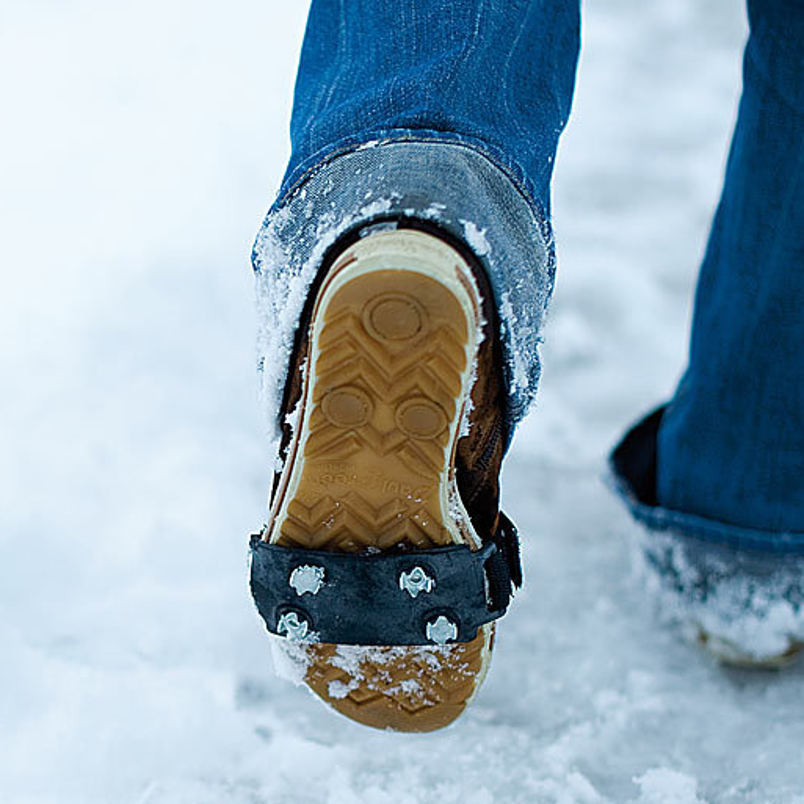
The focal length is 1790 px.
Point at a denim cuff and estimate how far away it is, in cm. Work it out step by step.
Position in the image: (397, 195)
Opposite edges: (253, 248), (550, 239)
Span in pixels = √((550 − 253)² + (248 − 239)²) = 297 px
Actual span ≈ 13.9 cm
Distance from the camera = focal length × actual span ÷ span in pixels = 1790 × 13.9 ÷ 297 = 83.8 cm
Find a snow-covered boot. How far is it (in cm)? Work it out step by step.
Position in the image: (392, 485)
Opposite edges: (383, 724), (402, 221)
Span in pixels = √((402 − 383)² + (724 − 221)²) = 503 px
Actual span ≈ 24.4 cm
Distance from the camera = focal length × actual span ÷ span in pixels = 1790 × 24.4 ÷ 503 = 86.8 cm
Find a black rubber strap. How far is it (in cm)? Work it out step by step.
Position in the image: (384, 591)
Opposite edges: (253, 597), (519, 582)
Span in pixels = √((519 − 253)² + (597 − 582)²) = 266 px
Actual span ≈ 13.1 cm
Distance from the camera = focal length × actual span ÷ span in pixels = 1790 × 13.1 ÷ 266 = 88.2 cm
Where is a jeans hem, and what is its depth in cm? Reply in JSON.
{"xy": [756, 536], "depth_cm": 111.3}
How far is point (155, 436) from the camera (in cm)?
128.9
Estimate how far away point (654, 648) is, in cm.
118.3
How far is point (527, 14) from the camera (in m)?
0.875
